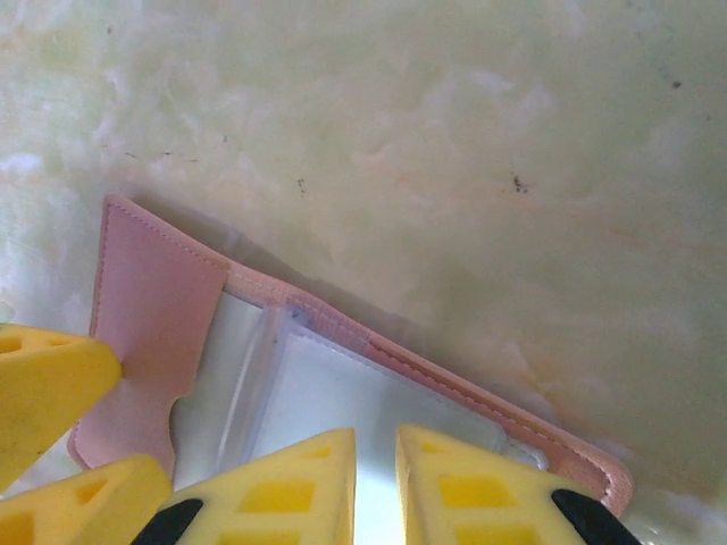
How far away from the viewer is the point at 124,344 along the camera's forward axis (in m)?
0.144

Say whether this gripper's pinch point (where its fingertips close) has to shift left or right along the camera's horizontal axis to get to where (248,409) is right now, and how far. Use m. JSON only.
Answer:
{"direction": "left", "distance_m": 0.035}

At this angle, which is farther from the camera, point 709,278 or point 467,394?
point 467,394

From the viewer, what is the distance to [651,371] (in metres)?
0.082

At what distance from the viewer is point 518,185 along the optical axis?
0.293 ft

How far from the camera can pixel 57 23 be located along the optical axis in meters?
0.152

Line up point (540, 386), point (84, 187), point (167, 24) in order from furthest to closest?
point (84, 187) → point (167, 24) → point (540, 386)

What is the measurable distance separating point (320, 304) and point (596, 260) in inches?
2.51

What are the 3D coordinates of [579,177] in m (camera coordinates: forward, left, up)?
(0.084, -0.041, 0.018)

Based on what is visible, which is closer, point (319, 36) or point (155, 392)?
point (319, 36)

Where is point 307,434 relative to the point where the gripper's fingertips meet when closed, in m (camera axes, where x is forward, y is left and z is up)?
(0.021, 0.017, -0.005)

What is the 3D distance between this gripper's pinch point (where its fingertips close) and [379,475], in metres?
0.017

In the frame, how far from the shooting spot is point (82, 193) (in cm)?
15.5

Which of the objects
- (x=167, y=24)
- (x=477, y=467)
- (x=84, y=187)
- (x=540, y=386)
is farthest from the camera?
(x=84, y=187)

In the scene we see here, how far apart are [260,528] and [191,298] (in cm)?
8.3

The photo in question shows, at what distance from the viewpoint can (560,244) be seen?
0.087 m

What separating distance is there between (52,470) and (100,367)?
82mm

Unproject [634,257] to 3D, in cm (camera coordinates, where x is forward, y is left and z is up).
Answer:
(8.1, -5.0, 0.3)

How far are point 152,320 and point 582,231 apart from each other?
4.81 inches

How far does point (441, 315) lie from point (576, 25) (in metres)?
0.063

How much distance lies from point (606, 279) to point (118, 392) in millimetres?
151

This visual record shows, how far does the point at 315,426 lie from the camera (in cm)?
11.2

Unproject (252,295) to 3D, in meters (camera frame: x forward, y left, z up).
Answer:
(0.120, 0.031, -0.006)

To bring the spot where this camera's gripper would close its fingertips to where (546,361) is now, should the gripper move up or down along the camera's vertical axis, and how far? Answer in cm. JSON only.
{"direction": "up", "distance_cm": 1.8}

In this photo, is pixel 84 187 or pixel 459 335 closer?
pixel 459 335

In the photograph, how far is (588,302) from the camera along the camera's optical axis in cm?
8.6

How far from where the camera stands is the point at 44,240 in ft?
0.552
